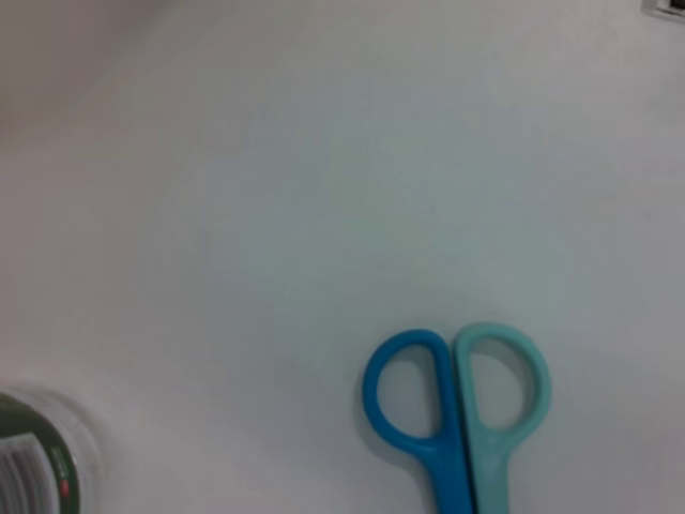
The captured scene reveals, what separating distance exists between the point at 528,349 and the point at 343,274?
5.8 cm

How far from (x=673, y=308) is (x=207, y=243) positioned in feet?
0.461

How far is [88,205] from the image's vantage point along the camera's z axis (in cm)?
20.4

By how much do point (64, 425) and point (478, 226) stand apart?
0.129 meters

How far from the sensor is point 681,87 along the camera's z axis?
20.5 cm

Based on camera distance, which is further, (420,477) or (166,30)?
(166,30)

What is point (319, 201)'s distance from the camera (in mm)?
202

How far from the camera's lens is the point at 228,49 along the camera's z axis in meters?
0.211

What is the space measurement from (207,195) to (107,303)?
0.044 meters

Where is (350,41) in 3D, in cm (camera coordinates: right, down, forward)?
(0.5, -7.0, 21.0)

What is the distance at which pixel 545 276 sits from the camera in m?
0.196

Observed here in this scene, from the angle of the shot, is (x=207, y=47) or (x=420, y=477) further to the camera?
(x=207, y=47)

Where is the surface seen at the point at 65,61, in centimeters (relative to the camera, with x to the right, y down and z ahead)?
(-8.7, -6.4, 21.2)

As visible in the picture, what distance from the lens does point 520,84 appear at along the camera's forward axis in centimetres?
20.6

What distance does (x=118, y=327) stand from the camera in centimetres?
19.7

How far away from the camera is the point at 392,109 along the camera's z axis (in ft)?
0.677

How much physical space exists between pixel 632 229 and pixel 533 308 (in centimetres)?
3.9

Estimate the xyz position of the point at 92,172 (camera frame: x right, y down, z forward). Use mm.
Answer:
(-76, -27, 206)

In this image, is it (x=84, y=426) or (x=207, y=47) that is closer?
(x=84, y=426)

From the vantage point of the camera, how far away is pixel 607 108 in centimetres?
20.4

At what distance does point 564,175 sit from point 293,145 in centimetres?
8.4
